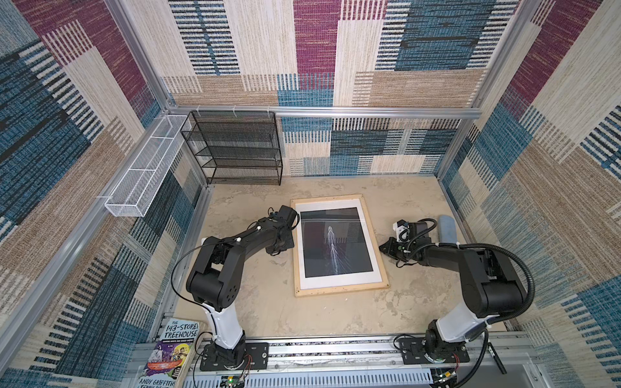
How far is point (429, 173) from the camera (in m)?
1.277
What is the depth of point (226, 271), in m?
0.495
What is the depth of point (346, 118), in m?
1.030
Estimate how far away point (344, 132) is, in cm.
108.5
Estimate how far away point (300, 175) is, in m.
1.268
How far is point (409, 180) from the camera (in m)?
1.236
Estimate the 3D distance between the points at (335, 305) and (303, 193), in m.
0.525
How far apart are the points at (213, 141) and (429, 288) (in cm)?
106.4
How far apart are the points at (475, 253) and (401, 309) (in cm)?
41.7
